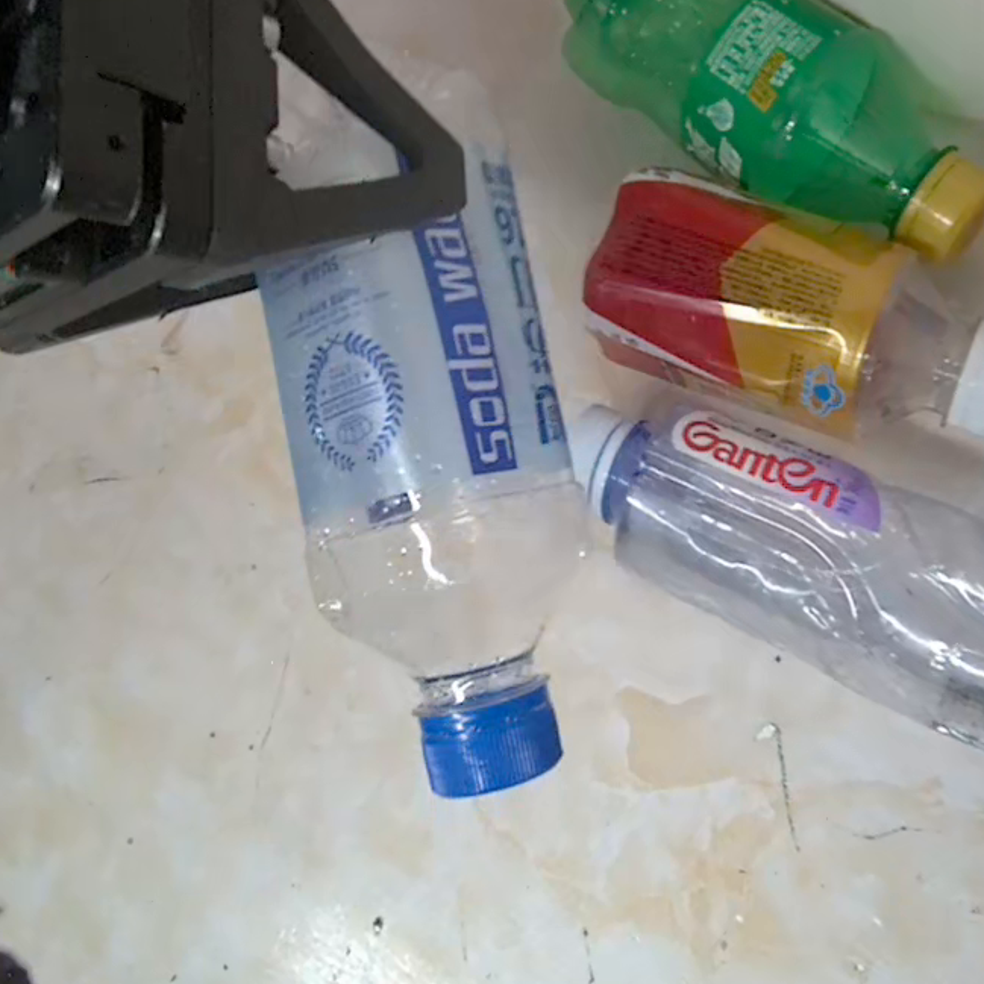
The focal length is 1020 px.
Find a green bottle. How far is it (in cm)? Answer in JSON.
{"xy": [772, 84], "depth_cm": 31.6}
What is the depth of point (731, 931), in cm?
30.9
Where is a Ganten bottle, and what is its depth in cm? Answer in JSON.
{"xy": [896, 587], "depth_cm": 27.3}
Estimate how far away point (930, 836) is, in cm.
30.0
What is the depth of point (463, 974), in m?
0.331
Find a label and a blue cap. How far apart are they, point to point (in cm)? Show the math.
Label: at (472, 334), depth ≈ 22.7 cm
Blue cap: at (487, 743), depth ≈ 22.3 cm
Difference across the image ≈ 8.4 cm
Depth difference = 22.7 − 22.3 = 0.4 cm
Distance = √(difference across the image² + depth difference²) = √(8.4² + 0.4²) = 8.4 cm
